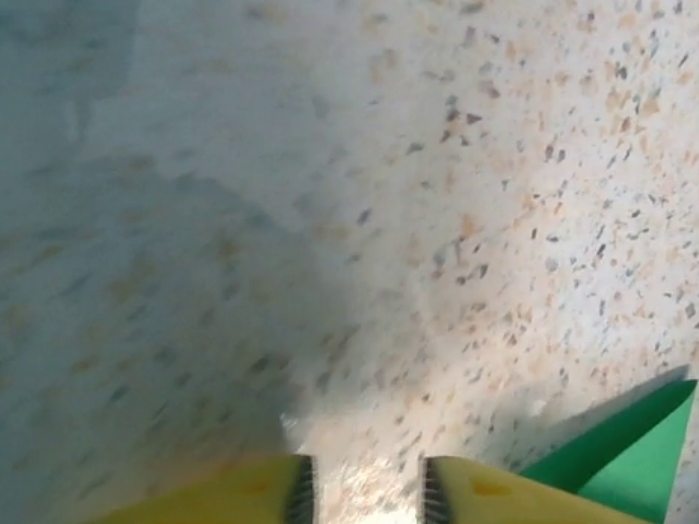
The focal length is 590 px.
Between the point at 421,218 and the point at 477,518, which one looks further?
the point at 421,218

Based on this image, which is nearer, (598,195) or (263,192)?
(263,192)

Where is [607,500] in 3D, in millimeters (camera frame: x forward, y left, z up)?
(152, -68, -63)

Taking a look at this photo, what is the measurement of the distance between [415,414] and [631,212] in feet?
0.194

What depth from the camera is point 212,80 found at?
0.226 feet

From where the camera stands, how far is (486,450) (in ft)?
0.398

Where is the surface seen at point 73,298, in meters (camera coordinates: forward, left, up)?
(0.070, 0.033, -0.004)

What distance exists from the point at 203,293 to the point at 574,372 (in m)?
0.086

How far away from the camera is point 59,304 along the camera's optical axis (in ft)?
0.229

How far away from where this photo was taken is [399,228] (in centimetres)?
9.0

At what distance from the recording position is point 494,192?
9.6 cm

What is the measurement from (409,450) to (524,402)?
0.094ft

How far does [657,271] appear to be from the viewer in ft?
0.421

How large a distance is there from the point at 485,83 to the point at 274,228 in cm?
3.9

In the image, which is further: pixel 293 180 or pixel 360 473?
pixel 360 473

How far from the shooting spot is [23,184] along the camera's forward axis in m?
0.063

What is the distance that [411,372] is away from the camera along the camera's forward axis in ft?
0.335

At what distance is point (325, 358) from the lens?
0.092m

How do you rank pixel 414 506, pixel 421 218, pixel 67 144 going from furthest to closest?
pixel 414 506 → pixel 421 218 → pixel 67 144

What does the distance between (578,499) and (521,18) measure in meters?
0.067

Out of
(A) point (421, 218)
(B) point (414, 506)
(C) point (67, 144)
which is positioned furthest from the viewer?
(B) point (414, 506)

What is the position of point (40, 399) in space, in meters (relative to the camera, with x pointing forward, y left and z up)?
(0.073, 0.038, -0.017)
